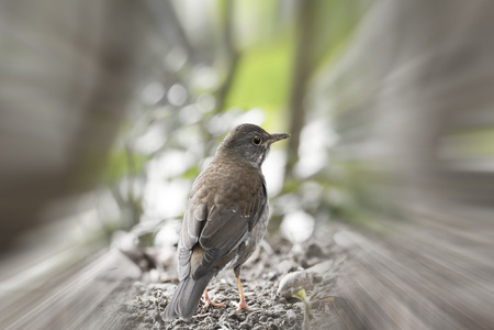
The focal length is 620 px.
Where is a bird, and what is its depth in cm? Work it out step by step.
Location: (223, 218)
Edge pixels: (186, 319), (256, 125)
Size in pixels = √((256 − 186)² + (319 − 125)²) = 206 px
Real size ≈ 22.8 cm
Distance = focal length × real size ÷ size in pixels = 620 × 22.8 ÷ 206 = 68.6 cm
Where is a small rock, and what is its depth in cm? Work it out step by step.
Location: (295, 283)
Edge pixels: (277, 292), (312, 275)
Size in pixels = √((312 − 277)² + (292 − 275)²) = 39 px
Real size ≈ 3.6 cm
Distance = focal length × real size ÷ size in pixels = 620 × 3.6 ÷ 39 = 57.2 cm
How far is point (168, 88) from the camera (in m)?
0.959
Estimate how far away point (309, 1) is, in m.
0.839
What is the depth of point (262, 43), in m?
0.912
